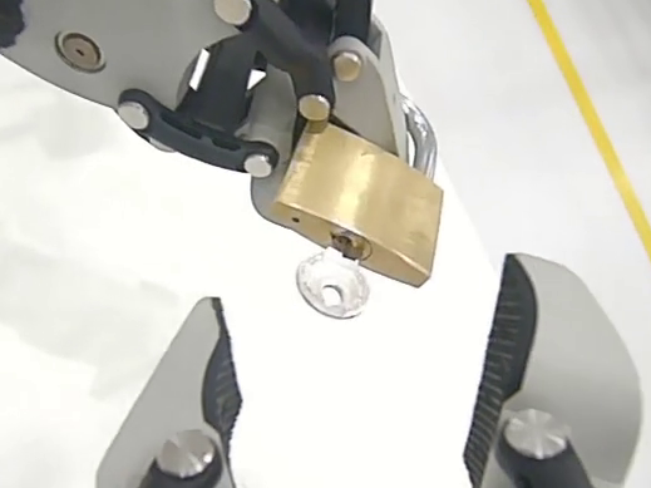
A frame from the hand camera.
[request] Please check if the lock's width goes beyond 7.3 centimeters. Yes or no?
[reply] No.
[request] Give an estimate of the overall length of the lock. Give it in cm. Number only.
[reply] 4.5
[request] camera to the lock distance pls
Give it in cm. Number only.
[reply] 15.6
